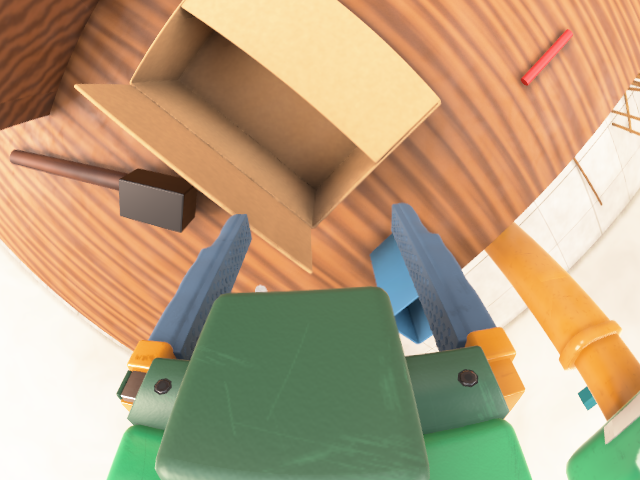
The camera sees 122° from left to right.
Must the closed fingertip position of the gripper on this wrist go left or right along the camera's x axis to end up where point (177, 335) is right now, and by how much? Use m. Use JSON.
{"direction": "left", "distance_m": 0.045}

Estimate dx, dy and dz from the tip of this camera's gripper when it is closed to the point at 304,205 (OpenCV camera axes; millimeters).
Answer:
(-15, -23, 123)

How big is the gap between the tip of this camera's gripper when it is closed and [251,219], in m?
0.05

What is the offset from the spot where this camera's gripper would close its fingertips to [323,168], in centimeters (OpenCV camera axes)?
(0.4, -7.2, 17.2)

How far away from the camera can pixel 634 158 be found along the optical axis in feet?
3.09

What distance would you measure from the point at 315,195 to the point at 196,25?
226 mm

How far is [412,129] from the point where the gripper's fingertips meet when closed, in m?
0.12

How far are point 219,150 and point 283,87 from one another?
4.55 inches

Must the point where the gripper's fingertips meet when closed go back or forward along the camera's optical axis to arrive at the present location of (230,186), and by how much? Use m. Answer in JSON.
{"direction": "forward", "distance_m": 0.036}

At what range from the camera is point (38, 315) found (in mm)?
1273

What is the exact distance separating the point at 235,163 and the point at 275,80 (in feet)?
0.39

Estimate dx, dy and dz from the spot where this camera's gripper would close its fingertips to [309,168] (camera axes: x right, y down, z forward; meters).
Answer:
(-0.012, -0.073, 0.172)

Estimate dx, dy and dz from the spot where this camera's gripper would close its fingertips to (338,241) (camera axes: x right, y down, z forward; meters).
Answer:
(0.024, 0.012, 0.222)

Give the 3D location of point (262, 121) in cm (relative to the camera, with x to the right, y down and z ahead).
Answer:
(-6.4, -13.3, 31.4)

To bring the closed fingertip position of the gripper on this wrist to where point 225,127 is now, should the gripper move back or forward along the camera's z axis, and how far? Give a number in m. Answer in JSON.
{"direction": "forward", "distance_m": 0.119}

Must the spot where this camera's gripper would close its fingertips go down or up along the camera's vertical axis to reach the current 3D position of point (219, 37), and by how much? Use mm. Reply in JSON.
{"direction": "up", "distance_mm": 213}

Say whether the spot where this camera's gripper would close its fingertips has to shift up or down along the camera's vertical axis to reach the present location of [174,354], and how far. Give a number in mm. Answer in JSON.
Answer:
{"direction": "down", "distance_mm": 45}

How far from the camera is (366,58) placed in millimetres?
198

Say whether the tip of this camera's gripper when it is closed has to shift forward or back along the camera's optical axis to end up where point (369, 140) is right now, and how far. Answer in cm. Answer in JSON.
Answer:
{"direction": "forward", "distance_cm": 6.1}

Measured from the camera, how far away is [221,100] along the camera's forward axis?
30.1 centimetres
